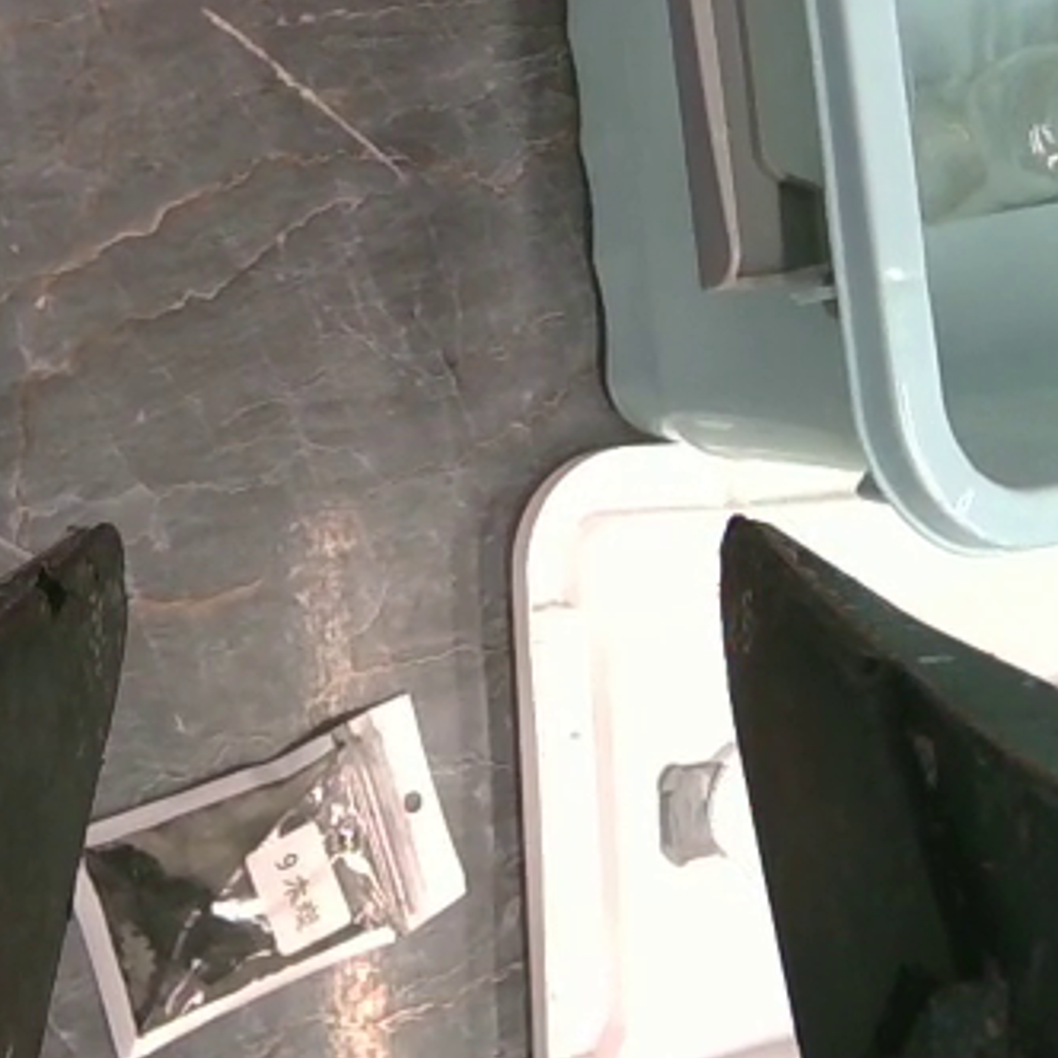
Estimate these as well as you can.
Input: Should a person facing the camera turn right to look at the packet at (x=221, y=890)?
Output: Yes
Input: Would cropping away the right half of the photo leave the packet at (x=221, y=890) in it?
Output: Yes
